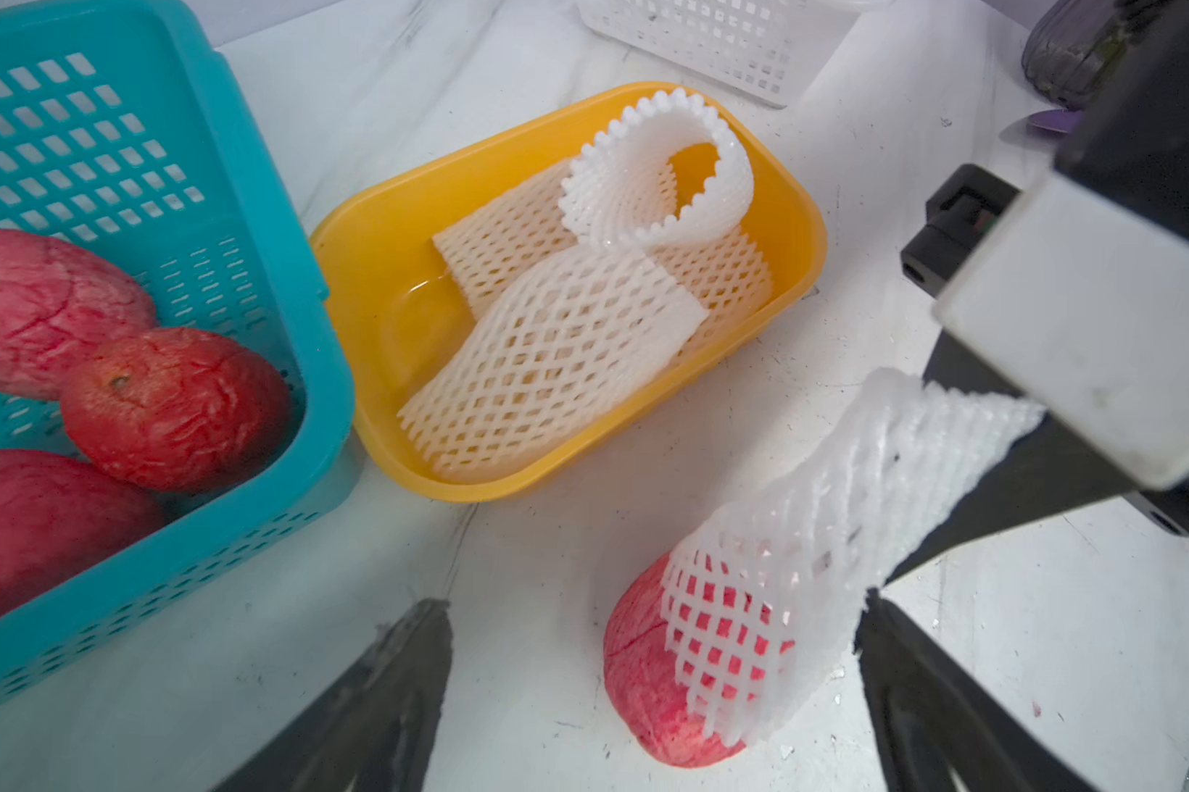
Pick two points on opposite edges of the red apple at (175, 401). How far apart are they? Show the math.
Actual size: about 6.4 cm
Edge pixels: (175, 328), (175, 490)
Apparent size = 490 - 328 = 162 px
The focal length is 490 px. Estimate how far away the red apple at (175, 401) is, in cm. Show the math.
Distance = focal length * actual size / apparent size = 490 * 6.4 / 162 = 19.4 cm
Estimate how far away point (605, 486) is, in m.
0.26
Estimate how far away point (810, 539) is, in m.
0.12
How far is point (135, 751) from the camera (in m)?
0.20
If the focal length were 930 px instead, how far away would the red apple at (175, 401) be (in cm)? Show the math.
Distance = focal length * actual size / apparent size = 930 * 6.4 / 162 = 36.7 cm
